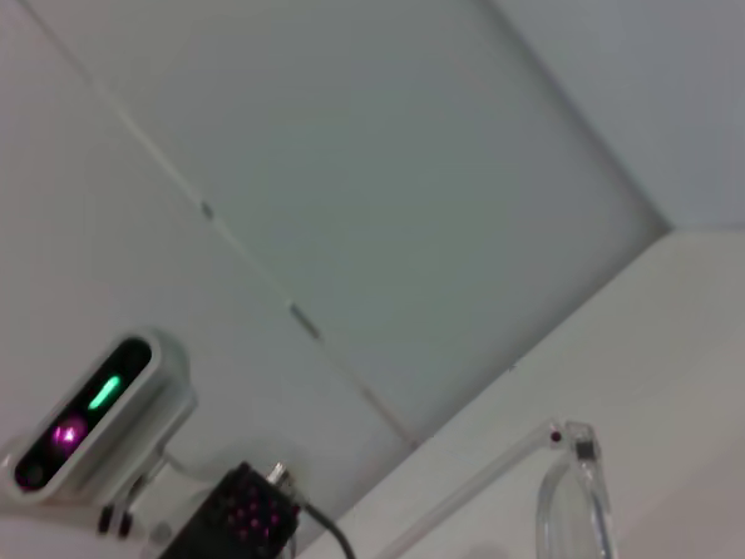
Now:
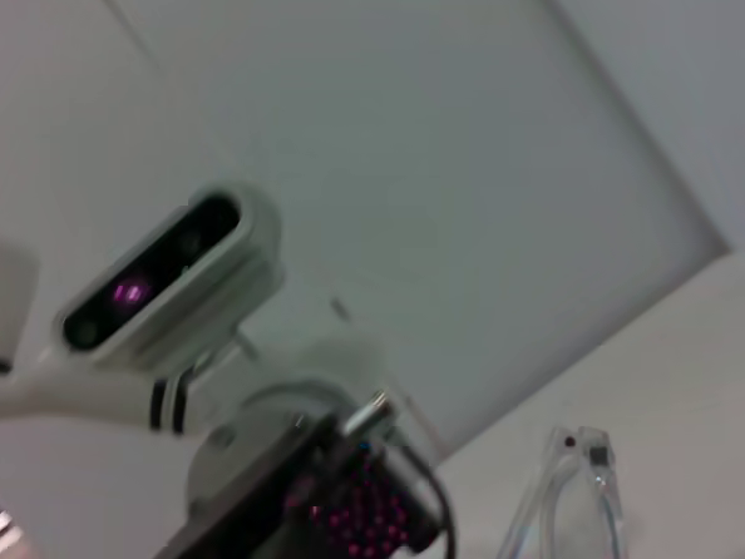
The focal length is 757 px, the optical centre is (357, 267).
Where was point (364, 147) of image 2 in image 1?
[312, 154]
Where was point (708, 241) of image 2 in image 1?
[649, 222]
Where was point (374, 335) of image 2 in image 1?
[334, 336]
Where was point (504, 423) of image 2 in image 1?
[466, 411]
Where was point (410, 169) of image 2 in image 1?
[359, 173]
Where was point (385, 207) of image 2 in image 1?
[337, 211]
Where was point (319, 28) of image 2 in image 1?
[258, 39]
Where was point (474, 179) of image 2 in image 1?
[422, 178]
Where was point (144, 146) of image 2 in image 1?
[92, 167]
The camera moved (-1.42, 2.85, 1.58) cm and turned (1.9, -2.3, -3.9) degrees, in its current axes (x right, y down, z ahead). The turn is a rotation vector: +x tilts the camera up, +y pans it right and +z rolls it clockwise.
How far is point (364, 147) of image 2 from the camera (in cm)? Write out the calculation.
In image 1: (312, 154)
Lens distortion: small
Without the rotation = (312, 154) rotated by (-1.9, 2.3, 3.9) degrees = (349, 178)
Parallax in y = 178 - 147 = 31 px
Pixels from centre = 178 - 267 = -89 px
Depth = (focal length * move down - pixels from centre * move ahead) / parallax = (757 * 2.85 - (-89) * 1.58) / 31 = (2157.45 - (-140.62)) / 31 = 2298.07 / 31 = 74.1 cm
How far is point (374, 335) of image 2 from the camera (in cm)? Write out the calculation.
In image 1: (334, 336)
Lens distortion: small
Without the rotation = (334, 336) rotated by (-1.9, 2.3, 3.9) degrees = (359, 361)
Parallax in y = 361 - 335 = 26 px
Pixels from centre = 361 - 267 = 94 px
Depth = (focal length * move down - pixels from centre * move ahead) / parallax = (757 * 2.85 - 94 * 1.58) / 26 = (2157.45 - 148.52) / 26 = 2008.93 / 26 = 77.3 cm
